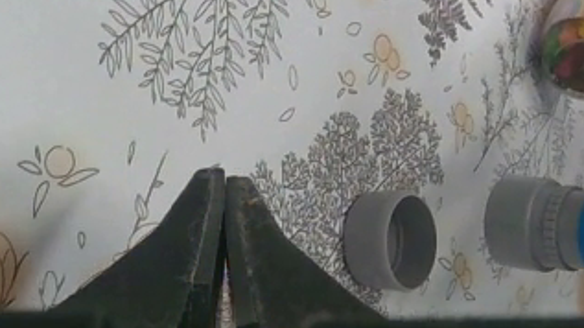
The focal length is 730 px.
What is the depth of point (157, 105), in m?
0.19
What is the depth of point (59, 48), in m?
0.17
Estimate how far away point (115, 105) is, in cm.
17.8
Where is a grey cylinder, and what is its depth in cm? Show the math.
Location: (389, 233)
Edges: (389, 192), (389, 290)
Span in pixels = 290 - 192 = 98 px
Actual span ≈ 3.2 cm
Distance = focal length × actual span / span in pixels = 730 × 3.2 / 98 = 23.8 cm
